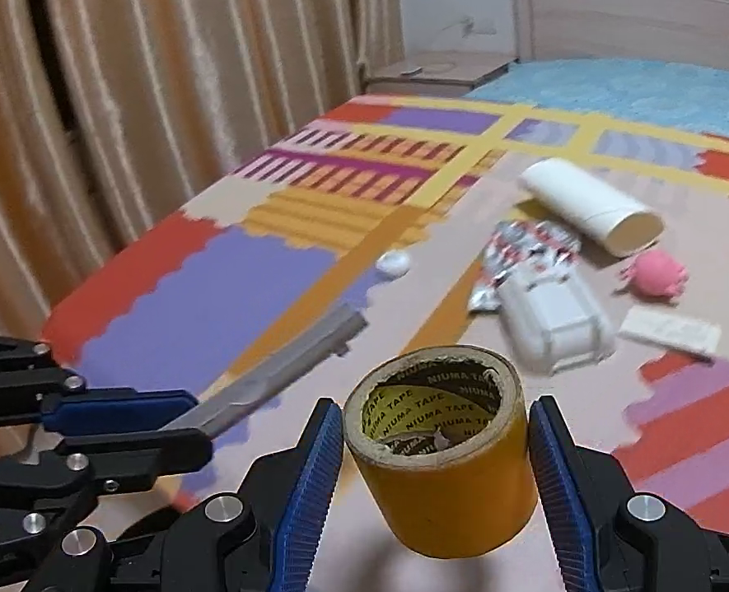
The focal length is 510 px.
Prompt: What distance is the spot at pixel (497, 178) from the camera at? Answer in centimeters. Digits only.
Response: 40.4

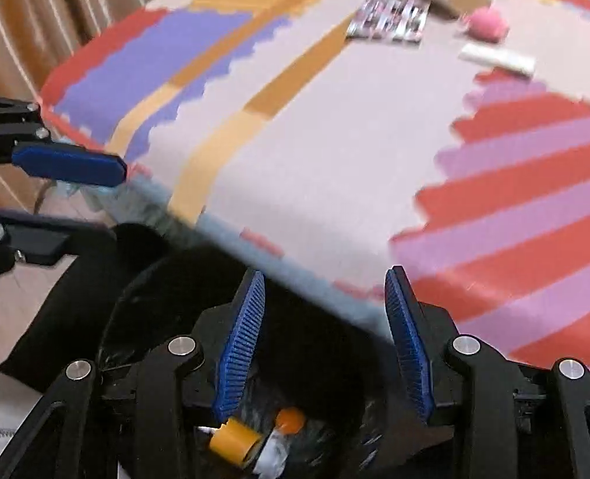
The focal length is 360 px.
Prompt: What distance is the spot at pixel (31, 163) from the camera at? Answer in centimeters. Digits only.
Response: 13.2

